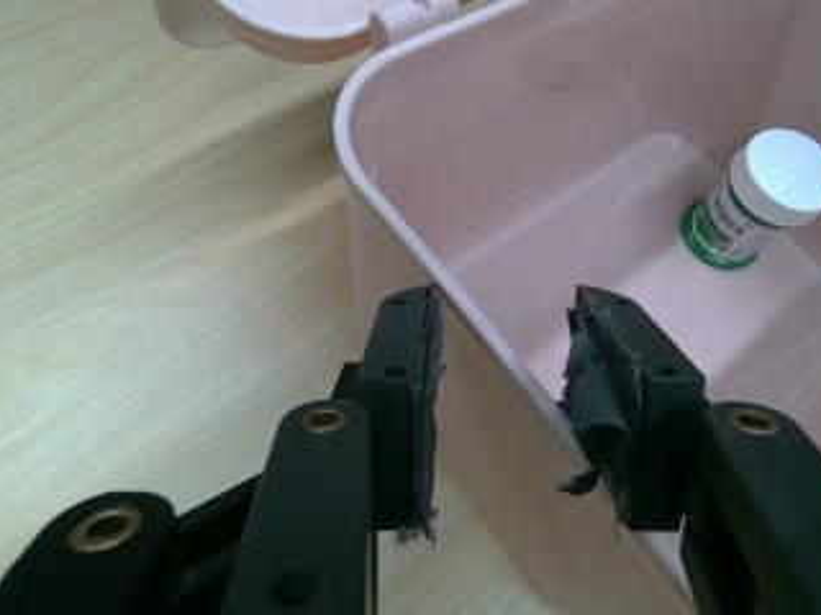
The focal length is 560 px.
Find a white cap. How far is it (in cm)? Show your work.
Position in the image: (783, 172)
Endpoints: (749, 142), (818, 211)
Apparent size = sqrt((818 - 749)^2 + (211 - 142)^2) = 98 px
True size ≈ 3.8 cm
Depth = focal length * true size / apparent size = 560 * 3.8 / 98 = 21.7 cm
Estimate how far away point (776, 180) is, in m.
0.216
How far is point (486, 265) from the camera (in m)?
0.248
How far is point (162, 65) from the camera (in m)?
0.266
